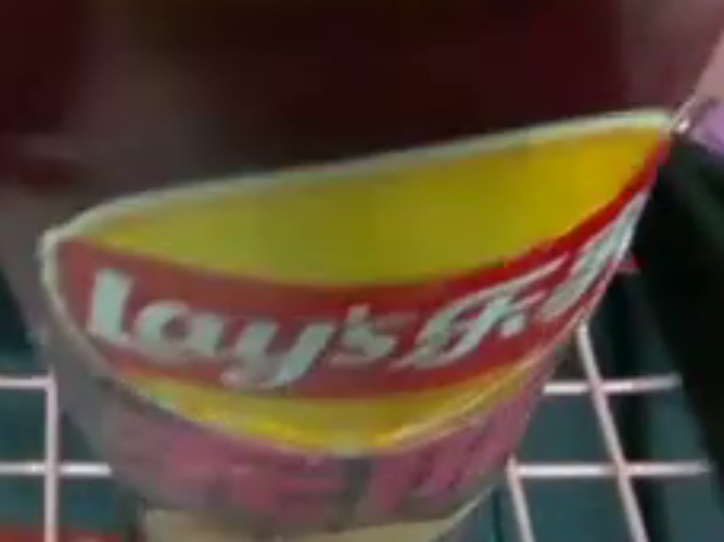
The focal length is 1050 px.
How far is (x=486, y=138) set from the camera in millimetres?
55

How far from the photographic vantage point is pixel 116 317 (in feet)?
0.246

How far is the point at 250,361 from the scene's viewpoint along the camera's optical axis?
7.7cm

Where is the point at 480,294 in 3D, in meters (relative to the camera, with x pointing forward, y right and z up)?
(0.072, 0.008, -0.001)

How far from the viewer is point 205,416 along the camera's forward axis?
3.44 inches

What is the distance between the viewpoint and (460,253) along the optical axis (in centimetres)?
6.6

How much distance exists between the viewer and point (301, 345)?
0.075 meters

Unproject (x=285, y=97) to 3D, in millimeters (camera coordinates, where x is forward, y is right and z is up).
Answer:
(49, -4, 8)

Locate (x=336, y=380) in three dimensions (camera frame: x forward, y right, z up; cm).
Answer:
(8.0, -0.2, -0.8)

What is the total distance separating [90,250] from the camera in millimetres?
67

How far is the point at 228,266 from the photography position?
65mm

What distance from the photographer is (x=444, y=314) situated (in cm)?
7.3
